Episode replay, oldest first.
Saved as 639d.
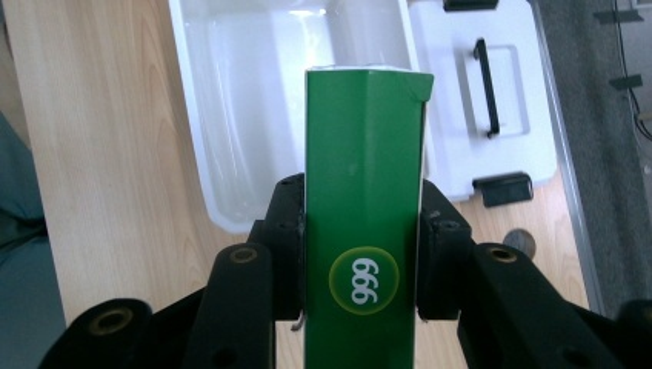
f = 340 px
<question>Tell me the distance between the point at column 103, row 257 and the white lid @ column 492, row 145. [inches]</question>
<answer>17.2</answer>
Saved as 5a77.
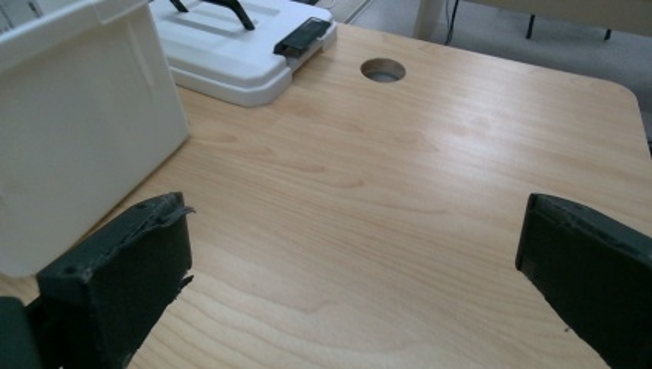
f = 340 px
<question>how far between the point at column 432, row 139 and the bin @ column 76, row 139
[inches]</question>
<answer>10.2</answer>
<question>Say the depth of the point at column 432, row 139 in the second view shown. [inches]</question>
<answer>11.6</answer>
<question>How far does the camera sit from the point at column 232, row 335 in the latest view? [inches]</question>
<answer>7.3</answer>
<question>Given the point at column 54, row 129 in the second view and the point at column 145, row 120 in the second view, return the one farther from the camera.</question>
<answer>point at column 145, row 120 in the second view</answer>
